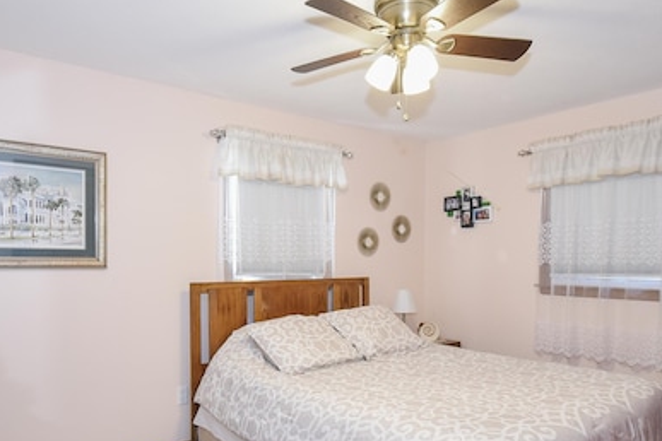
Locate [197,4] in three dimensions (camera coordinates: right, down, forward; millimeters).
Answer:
(-575, -907, 2195)

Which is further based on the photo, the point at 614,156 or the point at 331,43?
the point at 614,156

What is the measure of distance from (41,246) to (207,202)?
1.05m

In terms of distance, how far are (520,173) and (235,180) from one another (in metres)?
2.22

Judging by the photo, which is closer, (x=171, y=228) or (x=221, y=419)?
(x=221, y=419)

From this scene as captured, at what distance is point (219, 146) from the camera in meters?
3.38

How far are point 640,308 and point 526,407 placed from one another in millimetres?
1769

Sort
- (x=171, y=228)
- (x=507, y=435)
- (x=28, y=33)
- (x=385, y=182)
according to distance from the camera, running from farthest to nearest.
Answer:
(x=385, y=182) → (x=171, y=228) → (x=28, y=33) → (x=507, y=435)

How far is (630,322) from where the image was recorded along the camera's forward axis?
3299 millimetres

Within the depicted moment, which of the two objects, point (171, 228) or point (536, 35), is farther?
point (171, 228)

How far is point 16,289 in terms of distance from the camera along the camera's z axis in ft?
8.38

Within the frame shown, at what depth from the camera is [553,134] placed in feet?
12.6

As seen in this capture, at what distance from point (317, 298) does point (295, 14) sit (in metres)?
2.03

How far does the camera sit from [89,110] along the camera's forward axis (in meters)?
2.88

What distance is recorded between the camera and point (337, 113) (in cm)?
378

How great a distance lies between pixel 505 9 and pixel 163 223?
2.20m

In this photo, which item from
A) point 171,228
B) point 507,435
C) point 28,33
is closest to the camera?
point 507,435

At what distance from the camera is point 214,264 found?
10.9 ft

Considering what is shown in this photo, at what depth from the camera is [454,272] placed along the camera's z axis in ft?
14.5

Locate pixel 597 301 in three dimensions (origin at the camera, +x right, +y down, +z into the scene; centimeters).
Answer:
(184, 58, 346)

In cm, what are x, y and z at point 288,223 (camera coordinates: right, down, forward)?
(-33, 3, 367)

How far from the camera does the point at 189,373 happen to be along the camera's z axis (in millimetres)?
3119

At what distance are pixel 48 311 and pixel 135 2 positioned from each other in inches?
65.9
